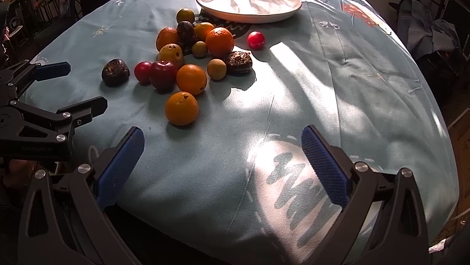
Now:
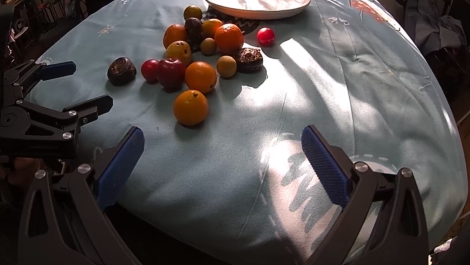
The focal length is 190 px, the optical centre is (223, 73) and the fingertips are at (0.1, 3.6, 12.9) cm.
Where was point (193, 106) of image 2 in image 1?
[184, 108]
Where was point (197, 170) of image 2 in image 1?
[188, 168]
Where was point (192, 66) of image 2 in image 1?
[183, 68]
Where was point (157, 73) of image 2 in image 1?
[150, 75]
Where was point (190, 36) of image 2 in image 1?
[182, 39]
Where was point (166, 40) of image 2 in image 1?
[159, 43]
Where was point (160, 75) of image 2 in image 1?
[152, 77]
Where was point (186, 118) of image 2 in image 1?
[177, 118]
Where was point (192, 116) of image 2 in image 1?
[183, 117]
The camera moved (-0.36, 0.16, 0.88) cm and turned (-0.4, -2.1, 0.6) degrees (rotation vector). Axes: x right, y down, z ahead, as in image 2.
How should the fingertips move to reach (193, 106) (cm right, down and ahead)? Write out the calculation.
Same point in image 1: (184, 108)
Lens distortion: small
Without the rotation = (184, 108) rotated by (0.4, 2.1, -0.6) degrees = (192, 107)
Shift in x = 192 - 193 = -1 px, too small to triangulate
Depth ≈ 17.7 cm
Right of the camera = (x - centre x) * depth / focal length = (193 - 223) * 17.7 / 190 = -2.8 cm
Down from the camera = (y - centre y) * depth / focal length = (106 - 73) * 17.7 / 190 = 3.1 cm
Offset = (right, down, depth) - fingertips = (-2.8, 3.1, 17.7) - (0.1, 3.6, 12.9) = (-2.9, -0.5, 4.8) cm
Between the fingers? no
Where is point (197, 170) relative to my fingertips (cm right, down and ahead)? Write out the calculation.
Same point in image 1: (188, 168)
Lens distortion: too large to triangulate
Depth ≈ 14.4 cm
Right of the camera ≈ -2.2 cm
Down from the camera ≈ 8.2 cm
Offset = (right, down, depth) - fingertips = (-2.2, 8.2, 14.4) - (0.1, 3.6, 12.9) = (-2.3, 4.6, 1.5) cm
Between the fingers? no
